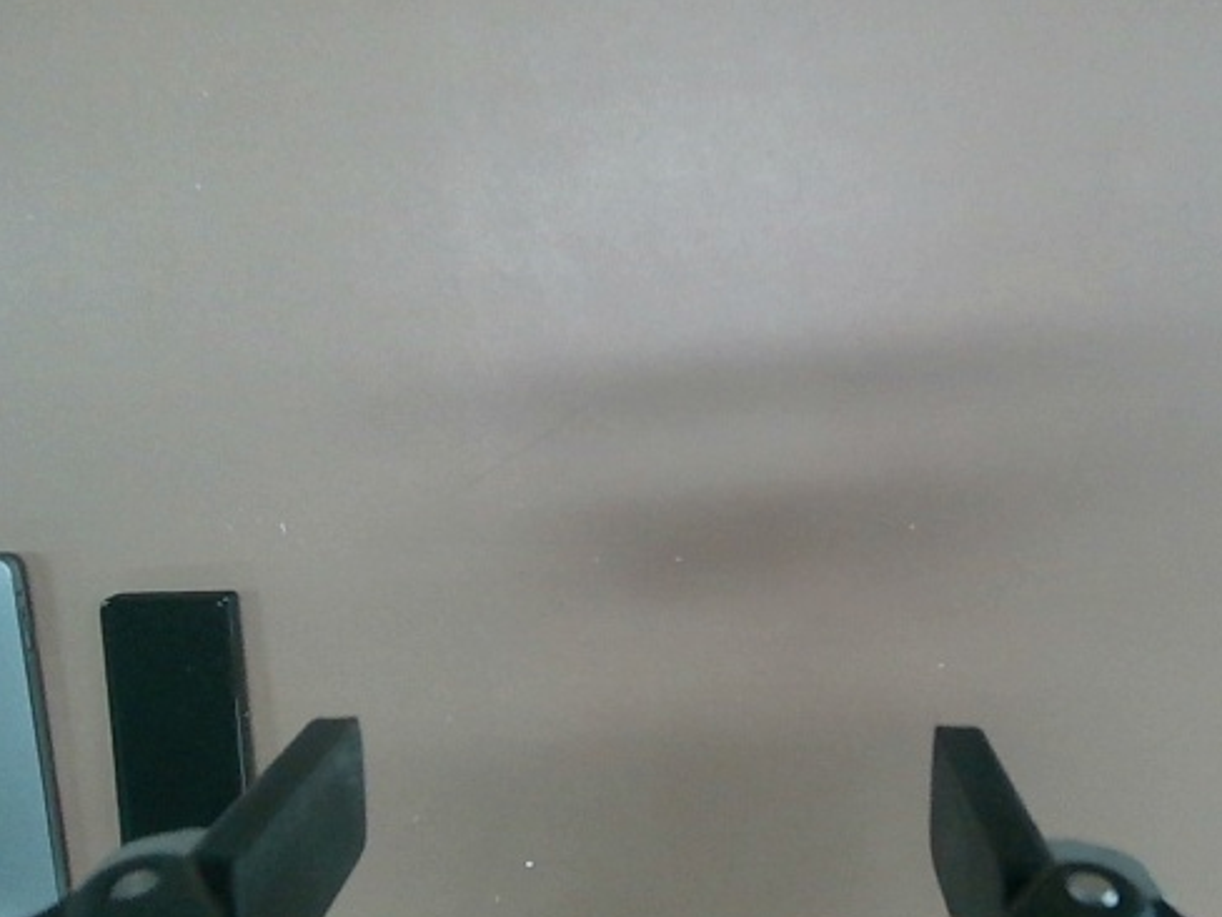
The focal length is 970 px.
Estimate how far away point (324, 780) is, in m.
0.135
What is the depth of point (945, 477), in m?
0.520
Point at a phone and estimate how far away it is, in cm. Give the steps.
Position in the image: (174, 707)
Edge pixels: (168, 592), (189, 827)
Size in the image = sqrt((189 - 168)^2 + (827 - 592)^2) = 236 px
True size ≈ 13.5 cm
Distance from the camera = focal length * true size / size in the image = 970 * 13.5 / 236 = 55.5 cm
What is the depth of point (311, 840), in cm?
13.0
